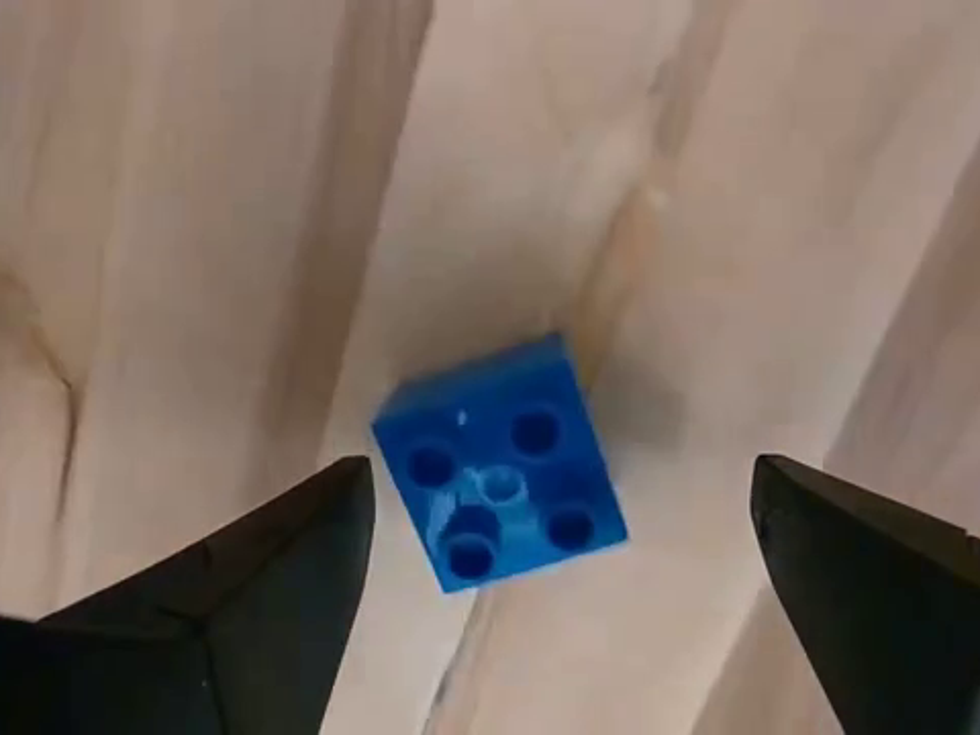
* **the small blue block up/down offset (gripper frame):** up: 0.3 in
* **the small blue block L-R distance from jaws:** left: 0.5 in
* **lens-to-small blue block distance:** 3.9 in
